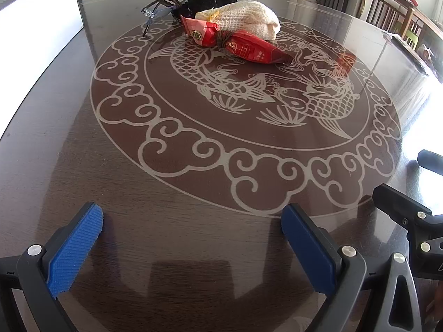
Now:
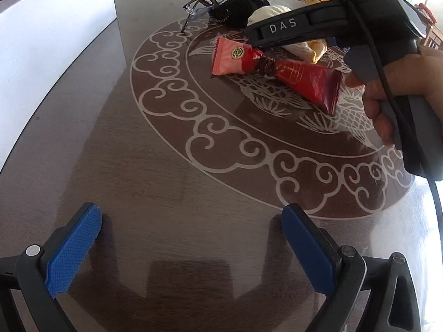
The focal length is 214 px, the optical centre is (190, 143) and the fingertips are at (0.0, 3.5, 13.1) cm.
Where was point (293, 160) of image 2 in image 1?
[251, 158]
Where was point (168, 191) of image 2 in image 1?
[119, 198]
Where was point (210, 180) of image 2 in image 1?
[160, 185]
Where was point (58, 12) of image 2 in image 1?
[23, 29]
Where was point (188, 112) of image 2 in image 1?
[142, 117]
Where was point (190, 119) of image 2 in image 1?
[143, 124]
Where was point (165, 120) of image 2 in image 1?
[119, 128]
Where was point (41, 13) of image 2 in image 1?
[6, 32]
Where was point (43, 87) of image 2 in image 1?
[12, 104]
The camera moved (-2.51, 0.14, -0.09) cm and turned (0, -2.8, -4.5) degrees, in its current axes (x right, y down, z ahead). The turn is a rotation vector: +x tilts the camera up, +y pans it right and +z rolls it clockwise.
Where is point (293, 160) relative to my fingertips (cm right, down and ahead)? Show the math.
In image 1: (251, 158)
Lens distortion: too large to triangulate
Estimated depth ≈ 13.4 cm
Right of the camera ≈ 7.1 cm
Down from the camera ≈ 1.2 cm
From the fingertips = (right, down, depth) - fingertips = (7.1, 1.2, 13.4) - (0.0, 3.5, 13.1) = (7.1, -2.3, 0.3) cm
Would closing now pinch that exact spot? no
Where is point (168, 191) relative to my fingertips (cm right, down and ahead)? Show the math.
In image 1: (119, 198)
Lens distortion: small
Corrected for the turn = (119, 198) rotated by (0, 2.8, 4.5) degrees = (126, 192)
Disparity in x = 126 - 168 = -42 px
Pixels from centre = 126 - 190 = -64 px
Depth = (focal length × move right - pixels from centre × move ahead) / disparity = (214 × (-2.51) - (-64) × (-0.09)) / (-42) = (-537.14 - 5.76) / (-42) = -542.9 / (-42) = 12.9 cm
Right of the camera = (x - centre x) × depth / focal length = (168 - 190) × 12.9 / 214 = -1.3 cm
Down from the camera = (y - centre y) × depth / focal length = (191 - 143) × 12.9 / 214 = 2.9 cm
From the fingertips = (right, down, depth) - fingertips = (-1.3, 2.9, 12.9) - (0.0, 3.5, 13.1) = (-1.3, -0.6, -0.2) cm
Would closing now pinch that exact spot? yes
